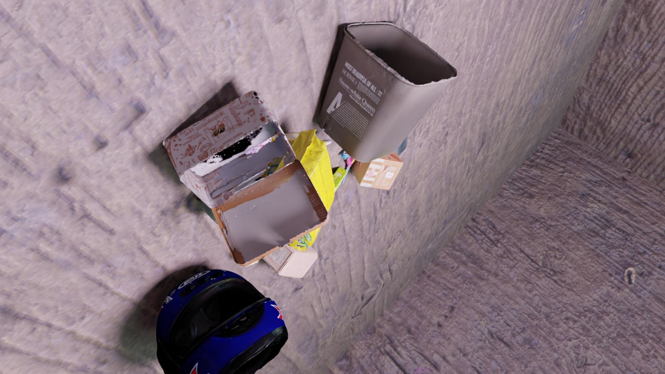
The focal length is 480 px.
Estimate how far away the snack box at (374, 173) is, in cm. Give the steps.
Edges: (351, 167), (401, 167)
Physical size ≈ 13.4 cm
Apparent size = 401 − 351 = 50 px
Depth = focal length × physical size ÷ apparent size = 480 × 13.4 ÷ 50 = 128.6 cm
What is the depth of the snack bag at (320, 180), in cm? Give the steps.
Edges: (309, 129), (305, 250)
Physical size ≈ 24.6 cm
Apparent size = √((309 − 305)² + (250 − 129)²) = 121 px
Depth = focal length × physical size ÷ apparent size = 480 × 24.6 ÷ 121 = 97.6 cm
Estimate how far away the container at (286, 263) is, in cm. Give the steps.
Edges: (262, 258), (313, 263)
Physical size ≈ 13.3 cm
Apparent size = √((313 − 262)² + (263 − 258)²) = 51 px
Depth = focal length × physical size ÷ apparent size = 480 × 13.3 ÷ 51 = 125.2 cm
